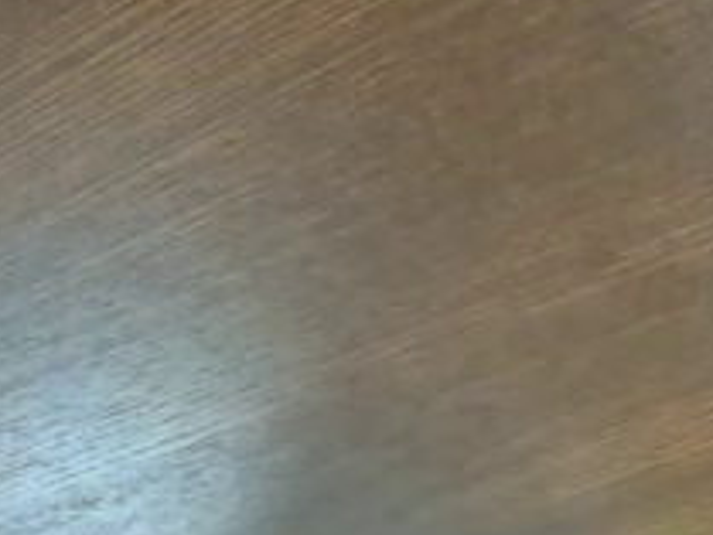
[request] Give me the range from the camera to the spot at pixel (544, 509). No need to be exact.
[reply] 31 cm.
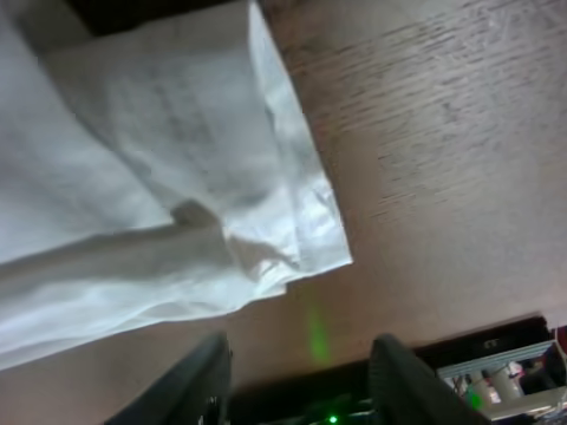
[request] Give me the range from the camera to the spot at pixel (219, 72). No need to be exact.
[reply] 9 cm.
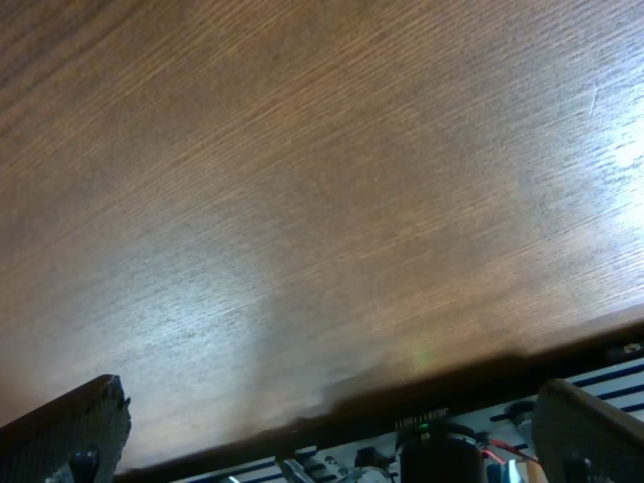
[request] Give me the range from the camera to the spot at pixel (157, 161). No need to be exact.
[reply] 26 cm.
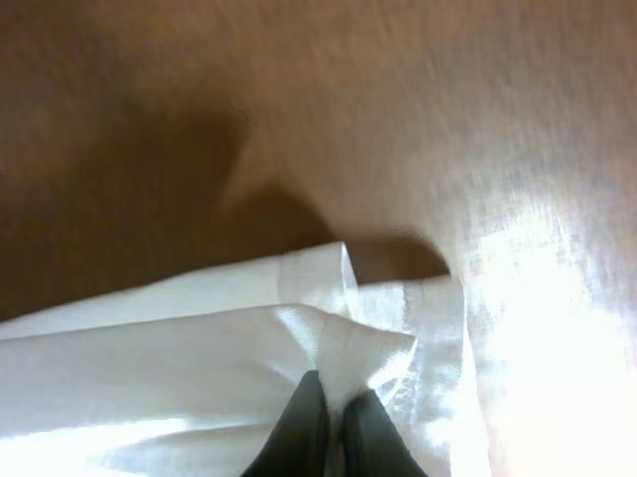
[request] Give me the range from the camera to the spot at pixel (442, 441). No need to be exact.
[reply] 19 cm.
